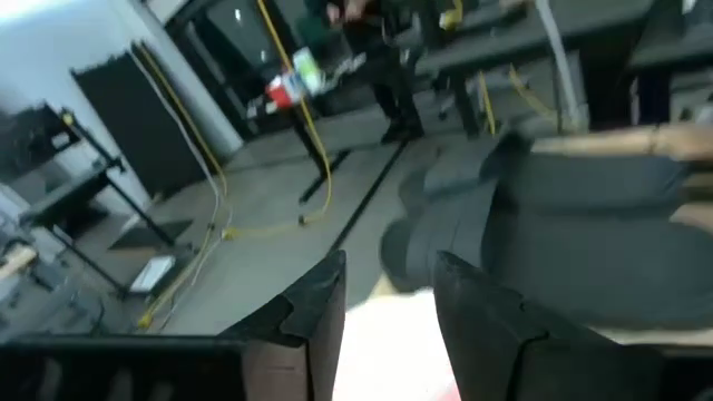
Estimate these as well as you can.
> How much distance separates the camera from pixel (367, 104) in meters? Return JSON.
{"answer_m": 3.97}
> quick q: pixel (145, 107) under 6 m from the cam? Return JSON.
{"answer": true}
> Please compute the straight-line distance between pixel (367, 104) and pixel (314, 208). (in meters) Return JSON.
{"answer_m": 1.71}
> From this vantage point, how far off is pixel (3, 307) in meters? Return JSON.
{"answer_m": 2.27}
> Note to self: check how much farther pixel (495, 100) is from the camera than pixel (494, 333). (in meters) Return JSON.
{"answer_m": 2.60}
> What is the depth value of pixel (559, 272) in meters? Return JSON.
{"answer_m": 0.23}
